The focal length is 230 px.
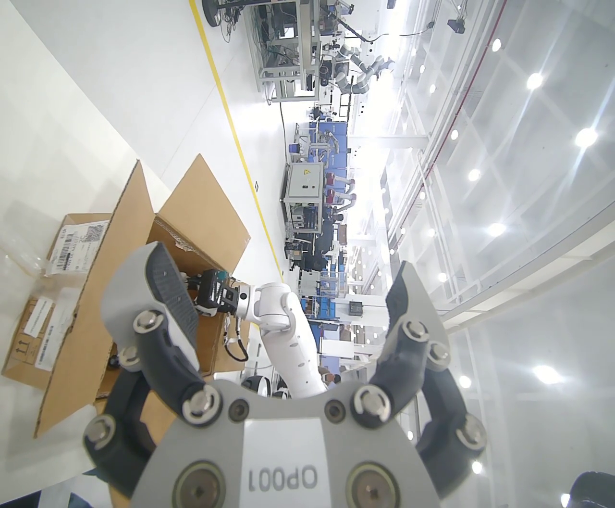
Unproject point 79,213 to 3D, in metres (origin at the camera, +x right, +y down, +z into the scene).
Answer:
(-0.353, -0.060, 0.363)

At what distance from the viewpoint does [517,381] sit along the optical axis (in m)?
3.103

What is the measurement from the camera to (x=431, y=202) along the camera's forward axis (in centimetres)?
542.0

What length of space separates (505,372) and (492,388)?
451mm

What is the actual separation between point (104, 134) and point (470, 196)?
5514 millimetres

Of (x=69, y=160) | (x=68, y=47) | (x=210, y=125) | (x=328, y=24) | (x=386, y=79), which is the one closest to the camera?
(x=69, y=160)

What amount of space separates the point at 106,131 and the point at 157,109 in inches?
47.49

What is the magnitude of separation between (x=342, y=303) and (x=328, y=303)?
1.437 ft

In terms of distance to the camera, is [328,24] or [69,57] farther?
[328,24]

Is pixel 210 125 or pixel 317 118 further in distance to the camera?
pixel 317 118

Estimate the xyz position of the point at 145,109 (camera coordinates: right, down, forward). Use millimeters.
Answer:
(-819, -783, 1237)

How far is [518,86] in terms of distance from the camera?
306.2 centimetres

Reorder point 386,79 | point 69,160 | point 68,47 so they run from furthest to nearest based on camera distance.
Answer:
point 386,79
point 68,47
point 69,160

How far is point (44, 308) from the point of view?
12.05 inches

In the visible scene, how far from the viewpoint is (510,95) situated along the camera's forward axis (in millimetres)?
3254

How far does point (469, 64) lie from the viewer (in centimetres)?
388.0

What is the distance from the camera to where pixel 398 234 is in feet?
21.319

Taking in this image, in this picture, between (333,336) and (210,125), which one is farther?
(333,336)

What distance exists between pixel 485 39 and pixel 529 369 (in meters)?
5.225

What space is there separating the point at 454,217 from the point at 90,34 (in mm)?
5668

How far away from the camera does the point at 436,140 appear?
5.078m

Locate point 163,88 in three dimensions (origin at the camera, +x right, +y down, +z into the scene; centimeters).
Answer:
(-79.0, -98.6, 135.0)

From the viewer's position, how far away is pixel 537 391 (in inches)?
107.75
